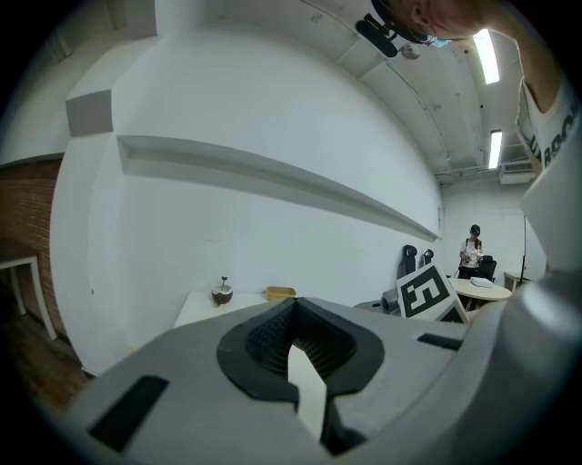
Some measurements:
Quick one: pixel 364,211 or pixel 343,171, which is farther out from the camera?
pixel 364,211

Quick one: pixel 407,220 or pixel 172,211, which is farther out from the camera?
pixel 407,220

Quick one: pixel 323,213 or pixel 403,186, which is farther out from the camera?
pixel 403,186

